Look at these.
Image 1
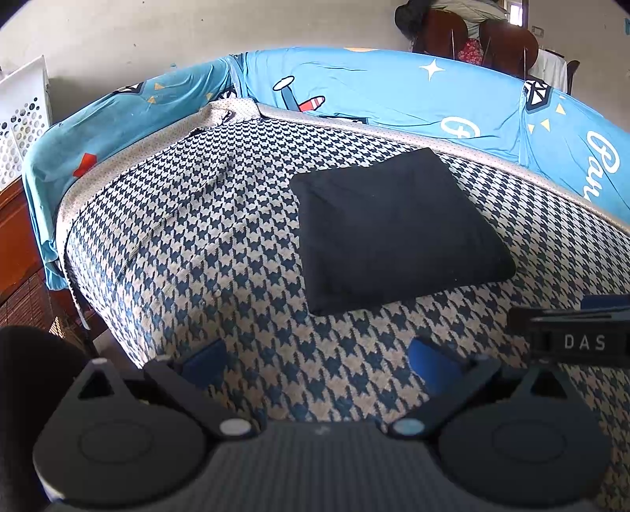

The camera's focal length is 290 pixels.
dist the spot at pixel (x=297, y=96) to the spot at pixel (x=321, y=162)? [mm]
292 millimetres
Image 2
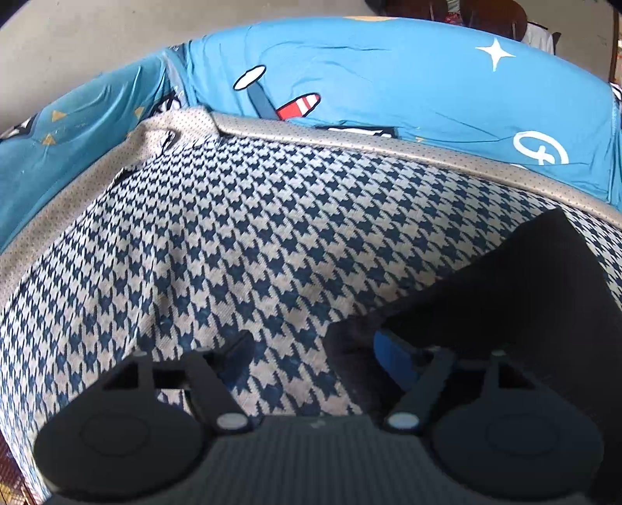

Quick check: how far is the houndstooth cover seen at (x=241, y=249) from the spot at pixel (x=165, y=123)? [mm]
336 millimetres
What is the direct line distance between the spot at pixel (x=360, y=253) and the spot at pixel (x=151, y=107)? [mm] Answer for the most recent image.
430 millimetres
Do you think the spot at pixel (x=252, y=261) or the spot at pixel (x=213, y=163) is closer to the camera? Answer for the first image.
The spot at pixel (x=252, y=261)
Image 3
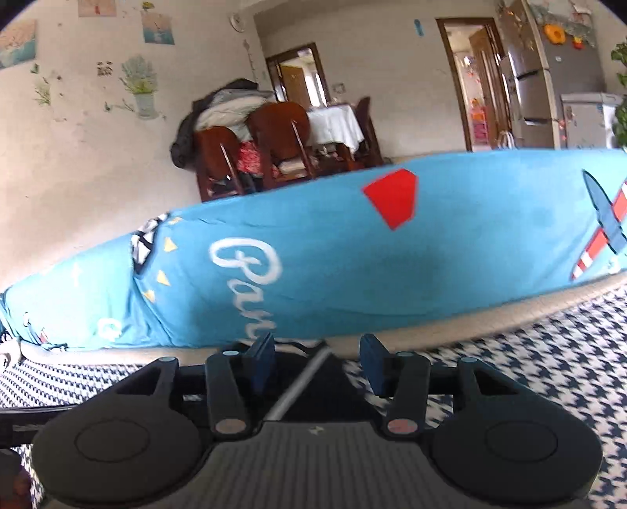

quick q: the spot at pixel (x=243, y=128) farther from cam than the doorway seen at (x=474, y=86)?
No
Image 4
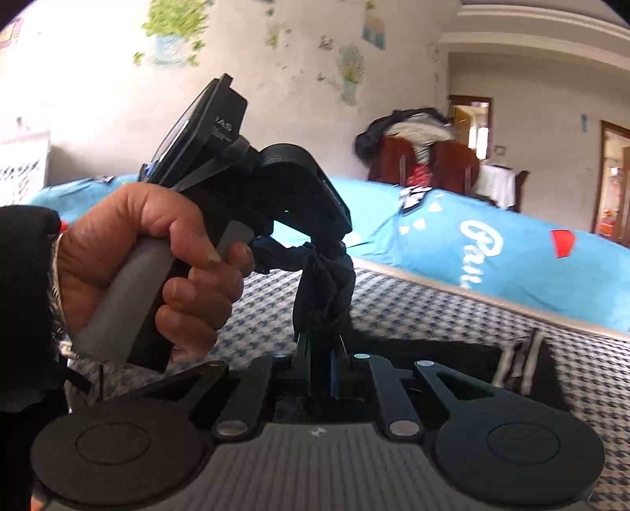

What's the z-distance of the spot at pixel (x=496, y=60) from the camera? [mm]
2834 millimetres
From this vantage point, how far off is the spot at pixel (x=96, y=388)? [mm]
216 millimetres
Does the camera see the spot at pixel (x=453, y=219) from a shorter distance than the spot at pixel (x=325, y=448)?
No
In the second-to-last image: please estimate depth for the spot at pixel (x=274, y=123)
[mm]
1434 millimetres
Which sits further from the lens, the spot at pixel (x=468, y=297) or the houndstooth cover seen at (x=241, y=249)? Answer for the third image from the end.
The houndstooth cover seen at (x=241, y=249)
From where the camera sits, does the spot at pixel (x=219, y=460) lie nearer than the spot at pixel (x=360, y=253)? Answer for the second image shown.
Yes
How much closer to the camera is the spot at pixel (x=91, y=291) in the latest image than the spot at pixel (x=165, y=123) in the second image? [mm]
289 millimetres
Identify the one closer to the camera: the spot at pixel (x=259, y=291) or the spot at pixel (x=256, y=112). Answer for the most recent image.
The spot at pixel (x=259, y=291)
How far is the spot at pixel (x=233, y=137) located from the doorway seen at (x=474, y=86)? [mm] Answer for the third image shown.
4042 millimetres
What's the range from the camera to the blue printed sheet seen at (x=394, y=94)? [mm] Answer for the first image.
497 millimetres
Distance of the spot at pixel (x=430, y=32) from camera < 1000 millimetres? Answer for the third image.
No
